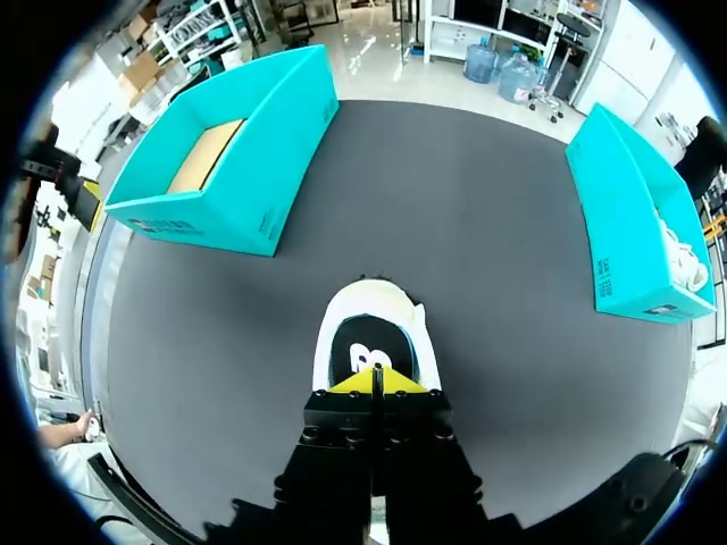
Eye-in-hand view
The bare cardboard floor near 206,154 is at a depth of 13.5 inches.
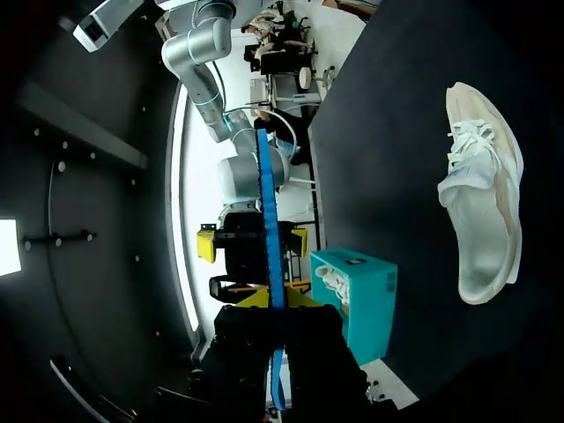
The insole near 270,219 is at a depth of 3.5 inches.
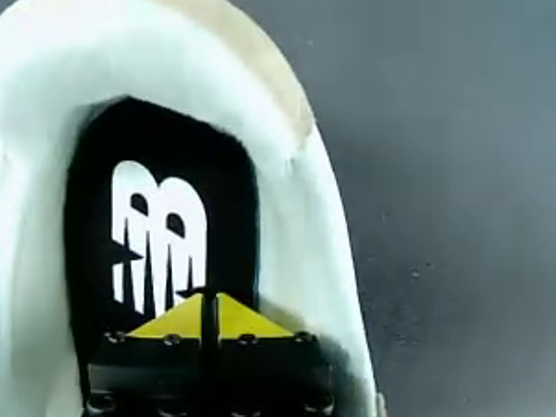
The black insole near 159,227 is at a depth of 4.3 inches.
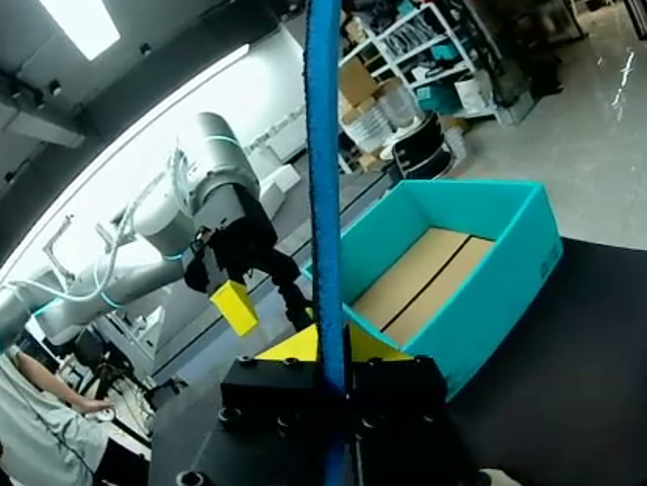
Point 85,180 is at a depth of 147.7 inches.
